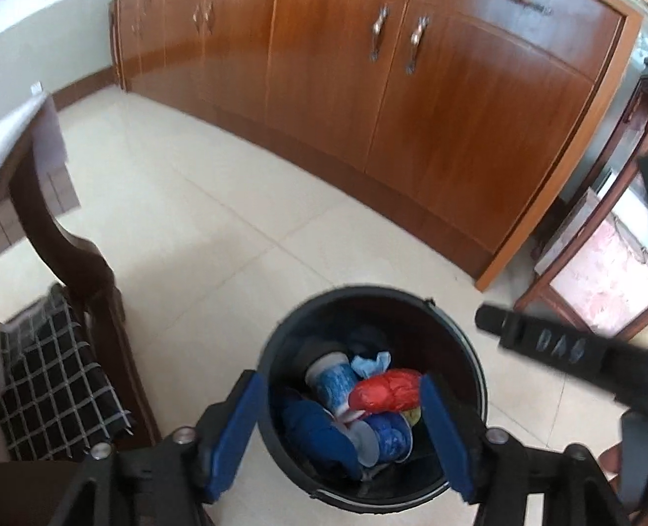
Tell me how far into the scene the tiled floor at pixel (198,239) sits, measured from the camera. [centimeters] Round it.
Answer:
69 centimeters
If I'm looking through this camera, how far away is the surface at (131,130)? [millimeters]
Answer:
1101 millimeters
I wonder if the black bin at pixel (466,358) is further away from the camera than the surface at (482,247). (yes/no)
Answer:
No
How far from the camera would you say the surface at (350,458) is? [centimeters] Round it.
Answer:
30 centimeters
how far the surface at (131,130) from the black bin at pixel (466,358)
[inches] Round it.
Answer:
60 inches
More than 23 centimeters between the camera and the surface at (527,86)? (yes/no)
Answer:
Yes
